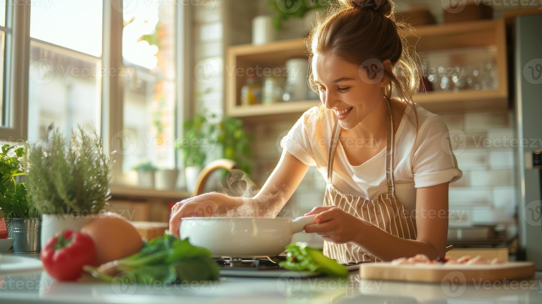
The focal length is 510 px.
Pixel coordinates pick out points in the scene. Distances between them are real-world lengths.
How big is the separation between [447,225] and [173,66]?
8.41 feet

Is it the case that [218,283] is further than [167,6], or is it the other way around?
[167,6]

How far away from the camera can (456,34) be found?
2.86 metres

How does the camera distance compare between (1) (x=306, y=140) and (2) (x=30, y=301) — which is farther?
(1) (x=306, y=140)

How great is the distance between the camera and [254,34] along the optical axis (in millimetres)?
3348

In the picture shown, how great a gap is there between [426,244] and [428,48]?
2135mm

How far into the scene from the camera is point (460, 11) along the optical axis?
2846 millimetres

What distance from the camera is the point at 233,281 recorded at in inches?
28.8

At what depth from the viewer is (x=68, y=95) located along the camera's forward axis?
2.64 m

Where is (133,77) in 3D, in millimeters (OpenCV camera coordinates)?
(-834, -455, 3080)

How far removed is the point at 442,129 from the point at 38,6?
1925mm

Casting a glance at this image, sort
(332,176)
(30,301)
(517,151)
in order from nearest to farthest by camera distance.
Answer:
(30,301) → (332,176) → (517,151)

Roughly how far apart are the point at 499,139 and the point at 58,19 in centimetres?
248

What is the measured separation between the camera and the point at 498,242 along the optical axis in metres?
2.41

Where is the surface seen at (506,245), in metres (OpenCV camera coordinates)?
(1.15, 0.46, 2.48)

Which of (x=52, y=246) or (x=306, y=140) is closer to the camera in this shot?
(x=52, y=246)

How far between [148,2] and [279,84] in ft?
3.19

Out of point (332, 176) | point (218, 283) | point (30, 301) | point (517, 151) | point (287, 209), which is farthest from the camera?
point (287, 209)

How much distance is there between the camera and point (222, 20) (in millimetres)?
3457

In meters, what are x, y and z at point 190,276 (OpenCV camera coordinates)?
(-0.11, 0.17, 0.67)

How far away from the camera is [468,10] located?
9.23 ft

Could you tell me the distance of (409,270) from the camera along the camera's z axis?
0.74 metres

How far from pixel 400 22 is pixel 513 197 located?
4.51 ft
